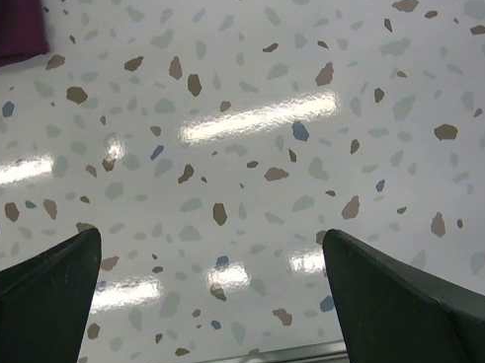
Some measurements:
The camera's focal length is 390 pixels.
Q1. Lateral shift needed to align the end effector with the cloth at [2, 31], in cm? Round it. Spell it out.
A1. Left by nineteen centimetres

Q2. From this vantage point, how far off is the cloth, in cm? Round it. Spell it out.
A2. Thirty-four centimetres

